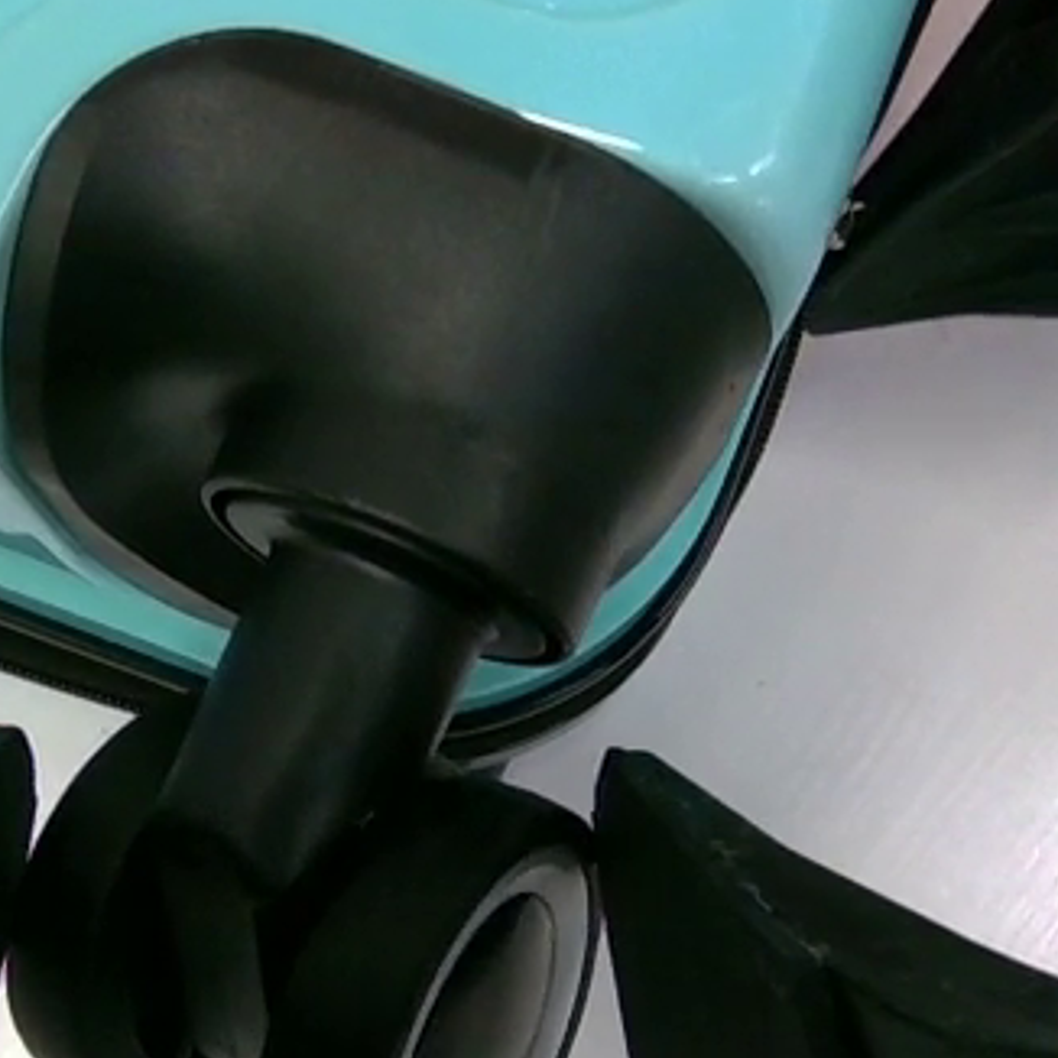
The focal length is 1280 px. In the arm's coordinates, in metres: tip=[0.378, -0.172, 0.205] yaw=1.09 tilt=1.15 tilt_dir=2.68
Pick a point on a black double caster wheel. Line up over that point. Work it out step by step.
Black double caster wheel: at (394, 1023)
Where the gripper would land: (308, 771)
Offset right in the picture ≈ 0.011 m
Offset up in the picture ≈ -0.027 m
Picture right, in the arm's axes = (cos(yaw), sin(yaw)) = (cos(1.09), sin(1.09)) = (0.462, 0.887)
Picture up, in the arm's axes = (-sin(yaw), cos(yaw)) = (-0.887, 0.462)
Move = offset right × picture right + offset up × picture up = 0.011 × (0.462, 0.887) + (-0.027) × (-0.887, 0.462) = (0.029, -0.003) m
Target = tip + move = (0.378, -0.172) + (0.029, -0.003) = (0.407, -0.175) m
Length of the move = √(0.029² + (-0.003)²) = 0.029 m
Lined up to begin with (within 0.02 m)? 0.029 ≥ 0.02, so no
